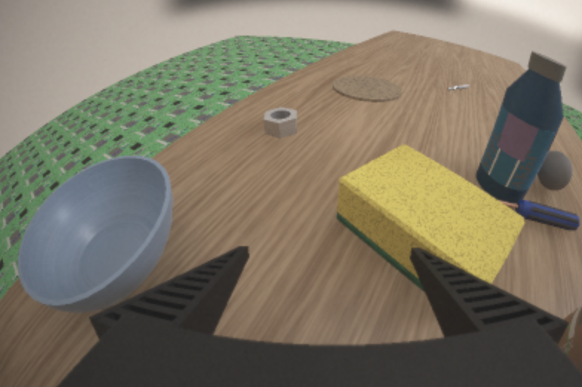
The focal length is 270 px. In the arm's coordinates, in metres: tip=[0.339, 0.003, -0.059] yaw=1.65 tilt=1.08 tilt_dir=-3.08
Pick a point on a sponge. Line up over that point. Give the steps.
Sponge: pixel (426, 214)
Where the gripper would land if lowered vertically: (327, 290)
Offset right in the image: about 0.051 m
Offset up in the image: about 0.025 m
Image right, in the arm's axes = (cos(yaw), sin(yaw)) = (cos(1.65), sin(1.65)) = (-0.079, 0.997)
Image up, in the arm's axes = (-sin(yaw), cos(yaw)) = (-0.997, -0.079)
Move = offset right * image right + offset up * image up = 0.051 * (-0.079, 0.997) + 0.025 * (-0.997, -0.079) = (-0.029, 0.049) m
New position = tip + move = (0.339, 0.003) + (-0.029, 0.049) = (0.310, 0.052) m
Distance to move = sqrt((-0.029)^2 + 0.049^2) = 0.057 m
Lined up before the move (within 0.02 m)? 0.057 >= 0.02, so no
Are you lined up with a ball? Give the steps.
Ball: pixel (556, 171)
Where the gripper would land if lowered vertically: (327, 290)
Offset right in the image: about 0.210 m
Offset up in the image: about 0.086 m
Image right, in the arm's axes = (cos(yaw), sin(yaw)) = (cos(1.65), sin(1.65)) = (-0.079, 0.997)
Image up, in the arm's axes = (-sin(yaw), cos(yaw)) = (-0.997, -0.079)
Move = offset right * image right + offset up * image up = 0.210 * (-0.079, 0.997) + 0.086 * (-0.997, -0.079) = (-0.102, 0.203) m
New position = tip + move = (0.339, 0.003) + (-0.102, 0.203) = (0.237, 0.206) m
Distance to move = sqrt((-0.102)^2 + 0.203^2) = 0.227 m
Lined up (within 0.02 m)? 0.227 >= 0.02, so no
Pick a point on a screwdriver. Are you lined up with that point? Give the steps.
Screwdriver: pixel (545, 214)
Where the gripper would land if lowered vertically: (327, 290)
Offset right in the image: about 0.175 m
Offset up in the image: about 0.046 m
Image right, in the arm's axes = (cos(yaw), sin(yaw)) = (cos(1.65), sin(1.65)) = (-0.079, 0.997)
Image up, in the arm's axes = (-sin(yaw), cos(yaw)) = (-0.997, -0.079)
Move = offset right * image right + offset up * image up = 0.175 * (-0.079, 0.997) + 0.046 * (-0.997, -0.079) = (-0.060, 0.171) m
New position = tip + move = (0.339, 0.003) + (-0.060, 0.171) = (0.279, 0.174) m
Distance to move = sqrt((-0.060)^2 + 0.171^2) = 0.181 m
Lined up (within 0.02 m)? 0.181 >= 0.02, so no
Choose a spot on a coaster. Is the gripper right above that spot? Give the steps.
Coaster: pixel (367, 88)
Where the gripper would land if lowered vertically: (327, 290)
Offset right in the image: about 0.054 m
Offset up in the image: about 0.297 m
Image right, in the arm's axes = (cos(yaw), sin(yaw)) = (cos(1.65), sin(1.65)) = (-0.079, 0.997)
Image up, in the arm's axes = (-sin(yaw), cos(yaw)) = (-0.997, -0.079)
Move = offset right * image right + offset up * image up = 0.054 * (-0.079, 0.997) + 0.297 * (-0.997, -0.079) = (-0.300, 0.030) m
New position = tip + move = (0.339, 0.003) + (-0.300, 0.030) = (0.039, 0.033) m
Distance to move = sqrt((-0.300)^2 + 0.030^2) = 0.301 m
Lined up (within 0.02 m)? 0.301 >= 0.02, so no
